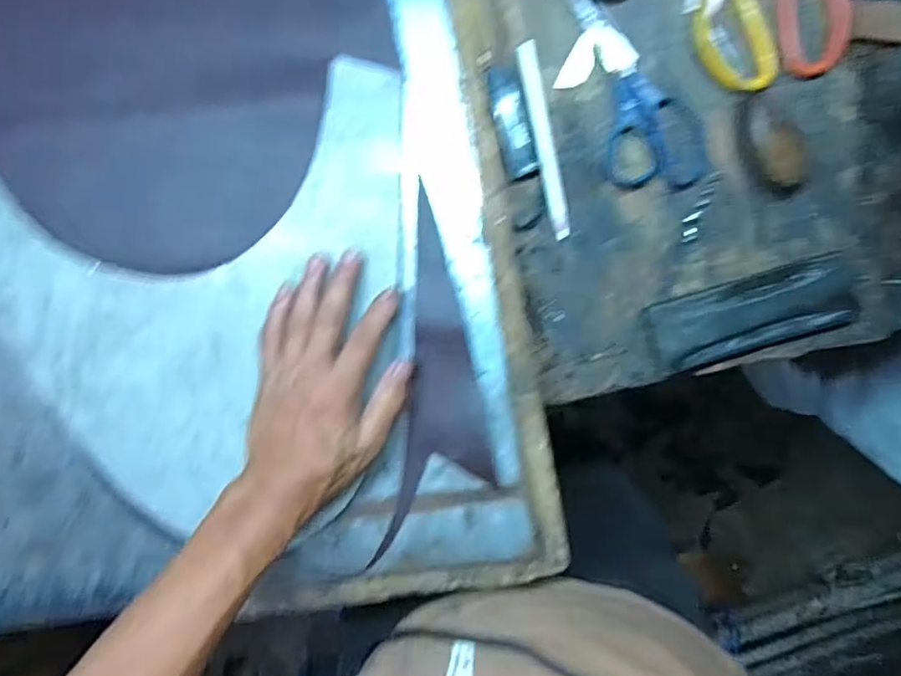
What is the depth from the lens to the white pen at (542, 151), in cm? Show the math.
Edge pixels: (524, 41), (564, 239)
Real size across the line of sight ≈ 14.9 cm
Apparent size = √((564 - 524)² + (239 - 41)²) = 202 px
Focal length ≈ 590 px
Distance = focal length × real size / apparent size = 590 × 14.9 / 202 = 43.5 cm
